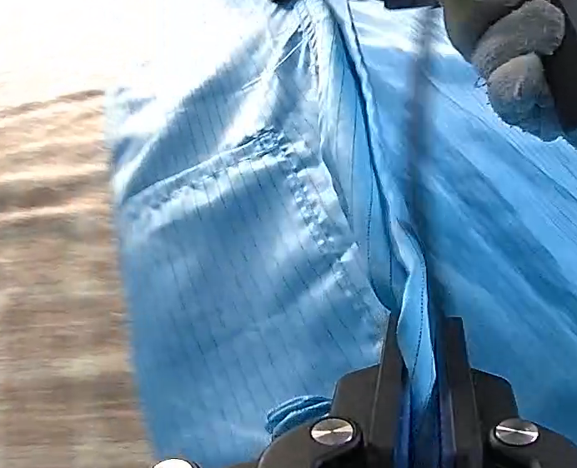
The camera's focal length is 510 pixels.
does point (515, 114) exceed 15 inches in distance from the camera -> No.
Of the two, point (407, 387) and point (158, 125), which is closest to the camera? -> Point (407, 387), it seems.
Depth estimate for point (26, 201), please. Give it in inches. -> Looks like 11.3 inches.
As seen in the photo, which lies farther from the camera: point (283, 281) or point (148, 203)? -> It's point (148, 203).
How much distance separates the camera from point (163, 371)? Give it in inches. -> 8.1 inches from the camera.
